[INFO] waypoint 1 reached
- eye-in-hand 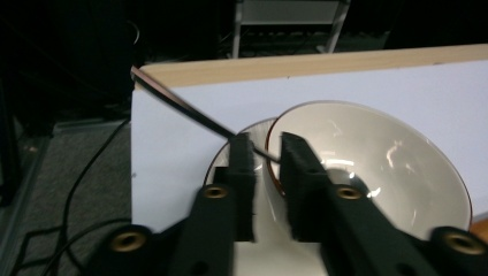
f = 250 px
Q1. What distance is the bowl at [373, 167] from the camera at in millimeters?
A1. 185mm

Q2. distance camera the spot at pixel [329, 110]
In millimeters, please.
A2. 183mm

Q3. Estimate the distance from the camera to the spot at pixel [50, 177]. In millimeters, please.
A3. 924mm

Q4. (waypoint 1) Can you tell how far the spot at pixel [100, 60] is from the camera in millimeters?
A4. 1055mm

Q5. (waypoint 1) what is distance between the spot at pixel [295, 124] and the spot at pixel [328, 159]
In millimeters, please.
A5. 44mm

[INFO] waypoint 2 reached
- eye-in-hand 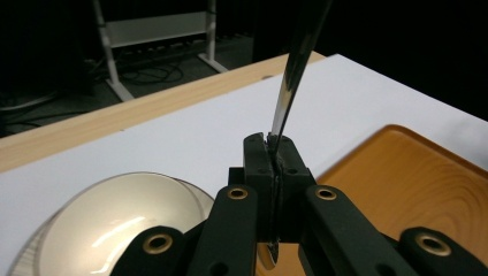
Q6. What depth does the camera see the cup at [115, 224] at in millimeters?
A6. 220mm

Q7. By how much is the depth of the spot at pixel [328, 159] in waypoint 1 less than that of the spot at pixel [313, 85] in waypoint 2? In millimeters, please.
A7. 345mm

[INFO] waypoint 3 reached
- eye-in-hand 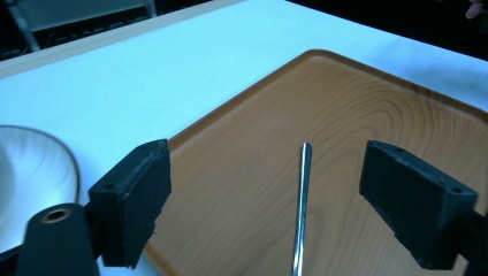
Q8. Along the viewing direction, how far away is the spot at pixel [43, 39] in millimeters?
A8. 1399mm

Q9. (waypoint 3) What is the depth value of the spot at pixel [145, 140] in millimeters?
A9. 250mm

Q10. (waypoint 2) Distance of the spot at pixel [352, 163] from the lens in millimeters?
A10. 366mm

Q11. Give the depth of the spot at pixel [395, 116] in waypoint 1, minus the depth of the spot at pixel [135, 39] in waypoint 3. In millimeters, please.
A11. -100mm

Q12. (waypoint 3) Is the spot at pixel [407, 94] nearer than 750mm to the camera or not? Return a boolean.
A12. true

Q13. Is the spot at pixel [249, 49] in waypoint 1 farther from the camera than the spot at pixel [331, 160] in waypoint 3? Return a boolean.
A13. true

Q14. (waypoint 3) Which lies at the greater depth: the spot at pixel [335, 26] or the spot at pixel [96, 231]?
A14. the spot at pixel [335, 26]

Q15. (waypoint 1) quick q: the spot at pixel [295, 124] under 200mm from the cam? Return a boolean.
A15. true

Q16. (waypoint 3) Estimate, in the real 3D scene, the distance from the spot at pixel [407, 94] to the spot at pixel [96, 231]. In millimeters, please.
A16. 391mm

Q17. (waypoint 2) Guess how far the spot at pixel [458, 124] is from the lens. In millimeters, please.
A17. 490mm

